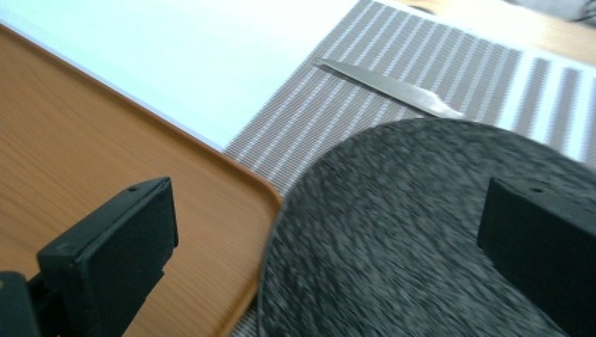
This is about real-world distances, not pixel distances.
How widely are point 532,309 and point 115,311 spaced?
0.180 meters

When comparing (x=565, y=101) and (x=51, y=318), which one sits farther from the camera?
(x=565, y=101)

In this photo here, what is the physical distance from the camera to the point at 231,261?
0.545ft

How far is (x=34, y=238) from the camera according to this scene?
0.170m

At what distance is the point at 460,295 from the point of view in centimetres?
15.1

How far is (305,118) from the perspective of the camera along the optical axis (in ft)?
0.724

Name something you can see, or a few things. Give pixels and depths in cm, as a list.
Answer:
- striped mat [338, 106]: 22.7 cm
- dark speckled plate [422, 232]: 16.6 cm
- knife [387, 86]: 23.5 cm

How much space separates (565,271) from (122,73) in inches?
10.99

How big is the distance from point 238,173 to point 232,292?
0.068 meters

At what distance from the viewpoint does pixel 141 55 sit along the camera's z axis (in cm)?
25.1

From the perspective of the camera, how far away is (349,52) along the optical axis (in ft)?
0.846

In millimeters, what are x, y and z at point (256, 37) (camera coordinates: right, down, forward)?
(-36, -114, 265)

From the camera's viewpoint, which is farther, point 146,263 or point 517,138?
point 517,138

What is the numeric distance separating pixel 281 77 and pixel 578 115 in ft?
0.735

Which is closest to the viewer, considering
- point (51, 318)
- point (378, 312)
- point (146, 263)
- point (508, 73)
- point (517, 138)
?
point (51, 318)

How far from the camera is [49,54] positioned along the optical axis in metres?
0.237

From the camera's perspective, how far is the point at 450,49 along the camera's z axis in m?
0.263

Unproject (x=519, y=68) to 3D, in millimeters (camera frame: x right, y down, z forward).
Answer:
(184, -83, 252)
